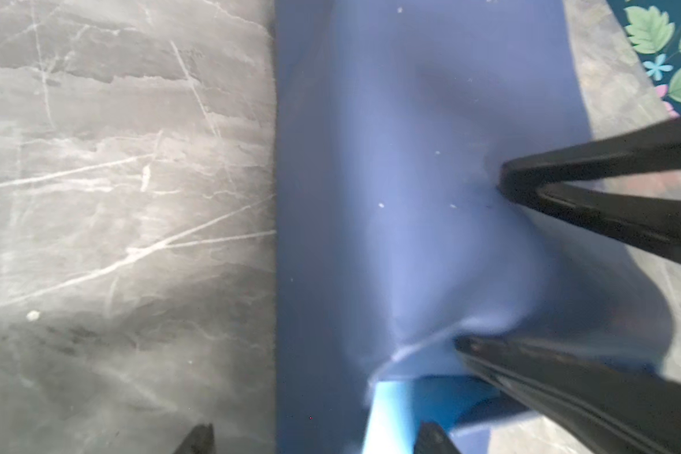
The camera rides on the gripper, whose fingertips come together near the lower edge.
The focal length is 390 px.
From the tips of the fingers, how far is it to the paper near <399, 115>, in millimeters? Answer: 96
